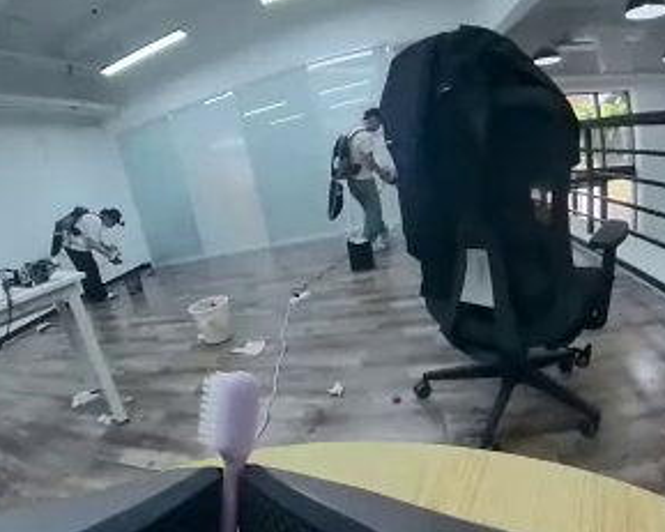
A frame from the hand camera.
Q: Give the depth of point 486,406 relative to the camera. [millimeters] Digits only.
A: 1243
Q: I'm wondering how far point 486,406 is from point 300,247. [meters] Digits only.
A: 3.476
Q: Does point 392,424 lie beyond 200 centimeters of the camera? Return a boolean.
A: false
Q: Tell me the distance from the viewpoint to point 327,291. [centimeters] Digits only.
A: 271.4
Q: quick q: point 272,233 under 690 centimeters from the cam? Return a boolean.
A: true
